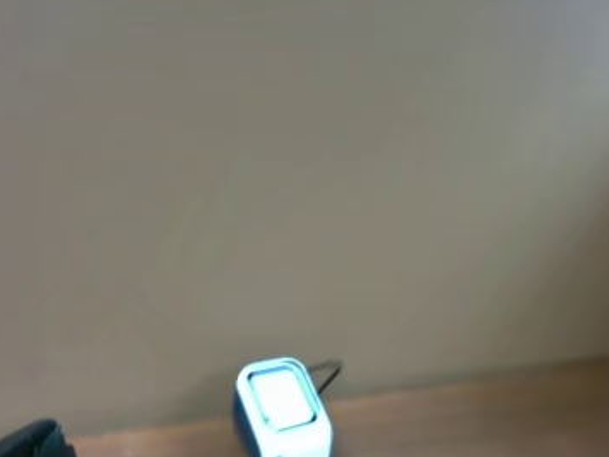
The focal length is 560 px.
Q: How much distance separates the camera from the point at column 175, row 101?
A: 530 mm
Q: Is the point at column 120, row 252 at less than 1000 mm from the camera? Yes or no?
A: yes
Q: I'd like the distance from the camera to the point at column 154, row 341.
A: 644 mm
